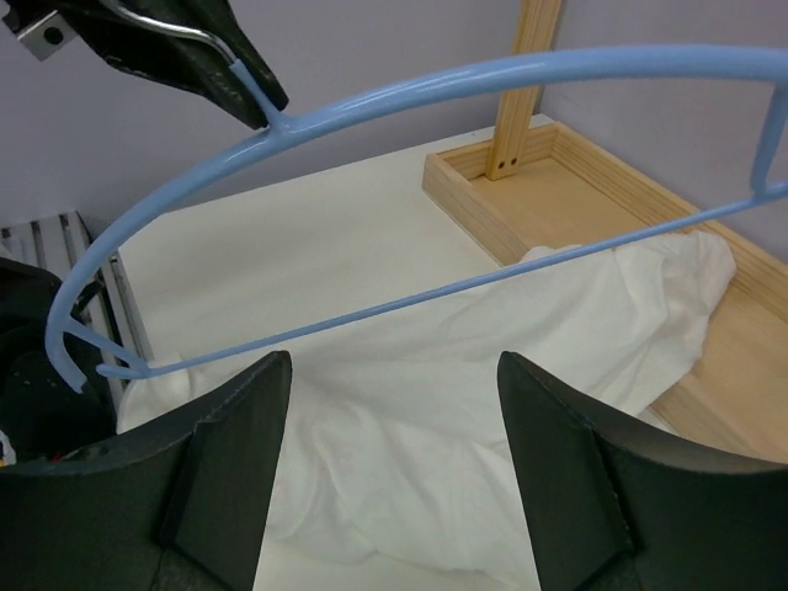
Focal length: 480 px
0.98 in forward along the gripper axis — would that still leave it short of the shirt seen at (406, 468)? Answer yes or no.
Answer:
yes
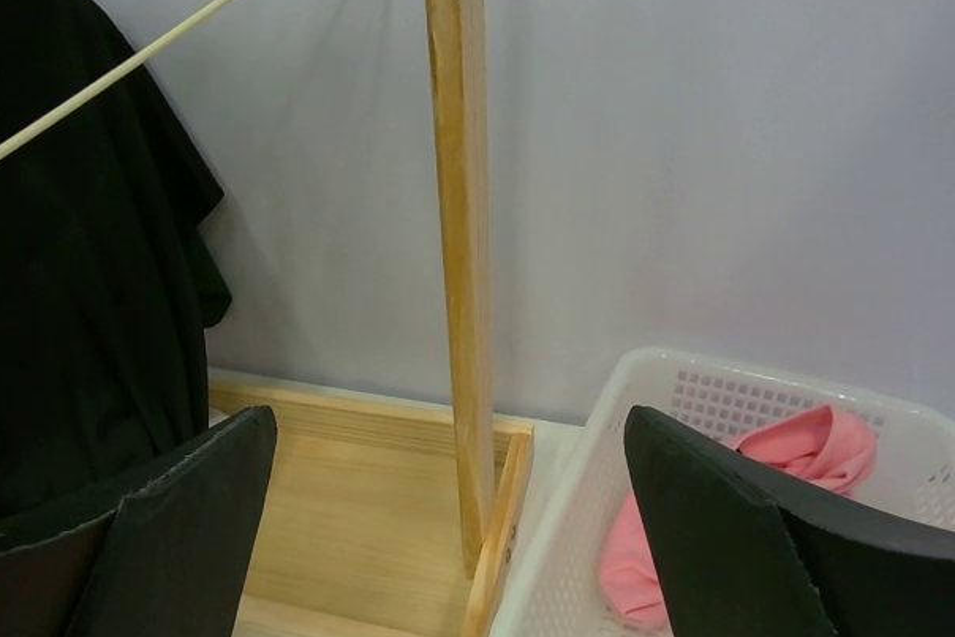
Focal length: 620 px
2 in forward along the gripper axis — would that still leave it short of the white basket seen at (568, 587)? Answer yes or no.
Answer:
yes
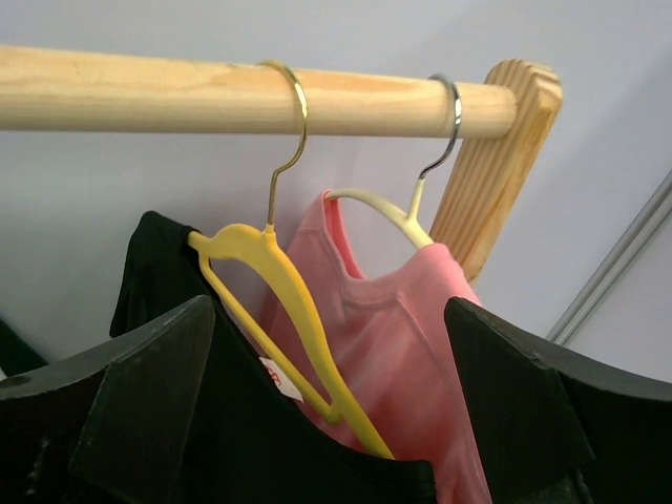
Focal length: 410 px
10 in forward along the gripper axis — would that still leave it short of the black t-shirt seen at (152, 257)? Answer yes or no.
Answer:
no
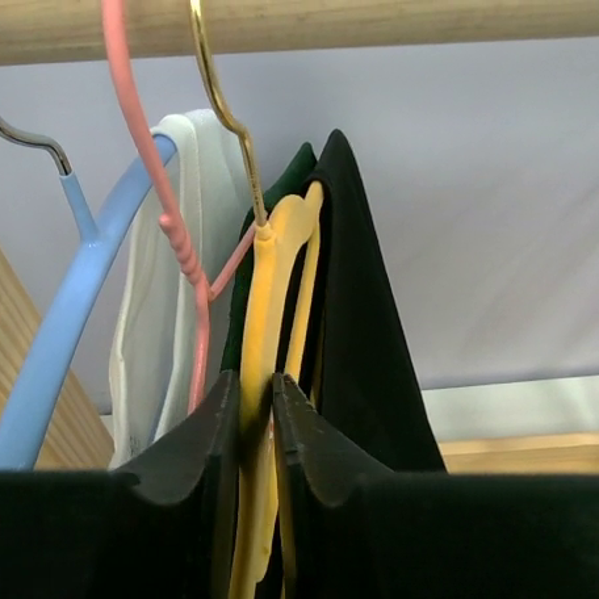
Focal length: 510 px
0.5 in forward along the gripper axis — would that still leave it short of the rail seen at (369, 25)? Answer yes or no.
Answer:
yes
